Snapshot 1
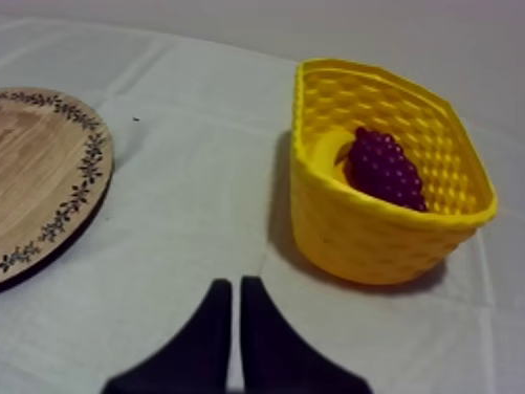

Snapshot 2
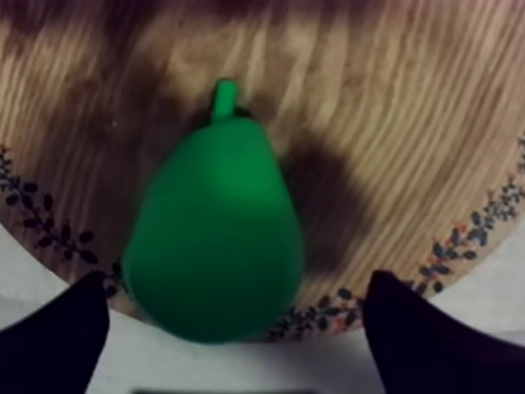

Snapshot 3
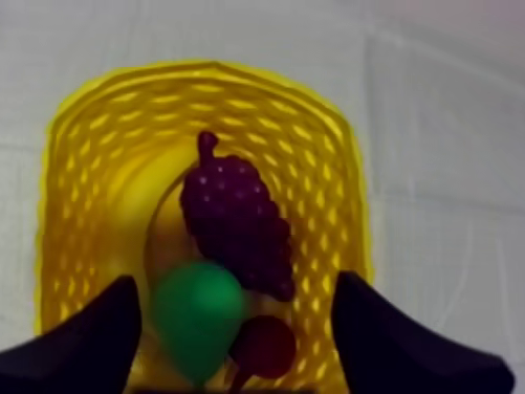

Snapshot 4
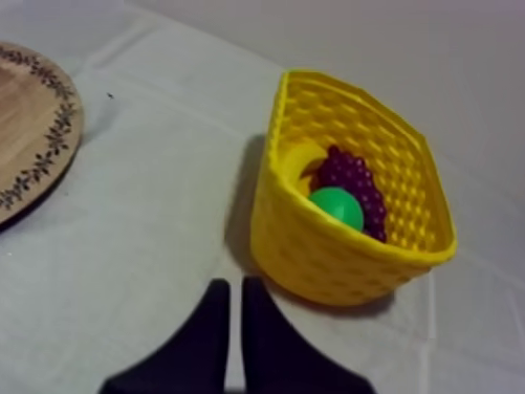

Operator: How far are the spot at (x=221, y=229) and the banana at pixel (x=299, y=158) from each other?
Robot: 123 millimeters
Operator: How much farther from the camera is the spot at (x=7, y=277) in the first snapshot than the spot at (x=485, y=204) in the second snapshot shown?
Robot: 87 millimeters
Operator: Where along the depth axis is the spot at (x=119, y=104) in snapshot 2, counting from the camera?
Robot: 151 millimeters
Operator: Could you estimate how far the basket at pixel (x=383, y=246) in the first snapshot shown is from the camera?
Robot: 285 millimeters
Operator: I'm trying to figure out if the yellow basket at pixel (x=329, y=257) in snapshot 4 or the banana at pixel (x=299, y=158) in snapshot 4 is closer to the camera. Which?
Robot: The yellow basket
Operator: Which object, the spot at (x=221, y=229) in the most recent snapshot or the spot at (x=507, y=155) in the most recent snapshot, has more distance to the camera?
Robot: The spot at (x=507, y=155) in the most recent snapshot
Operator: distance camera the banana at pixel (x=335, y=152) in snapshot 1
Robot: 421 millimeters
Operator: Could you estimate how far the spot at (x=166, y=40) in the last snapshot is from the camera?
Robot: 540 millimeters
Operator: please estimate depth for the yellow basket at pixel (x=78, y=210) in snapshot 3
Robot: 218 millimeters
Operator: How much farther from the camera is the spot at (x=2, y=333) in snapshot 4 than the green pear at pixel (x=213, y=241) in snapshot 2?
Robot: 100 millimeters
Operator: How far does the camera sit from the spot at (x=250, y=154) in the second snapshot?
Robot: 128 millimeters
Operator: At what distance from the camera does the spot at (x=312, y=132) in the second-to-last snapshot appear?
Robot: 265 millimeters
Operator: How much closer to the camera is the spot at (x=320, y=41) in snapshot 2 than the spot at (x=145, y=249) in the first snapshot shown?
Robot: 173 millimeters
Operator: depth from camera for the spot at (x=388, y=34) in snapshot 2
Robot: 148 millimeters
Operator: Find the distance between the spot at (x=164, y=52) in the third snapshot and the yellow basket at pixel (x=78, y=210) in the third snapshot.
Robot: 179 millimeters
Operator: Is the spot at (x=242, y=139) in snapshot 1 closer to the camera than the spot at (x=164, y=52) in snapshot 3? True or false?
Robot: False
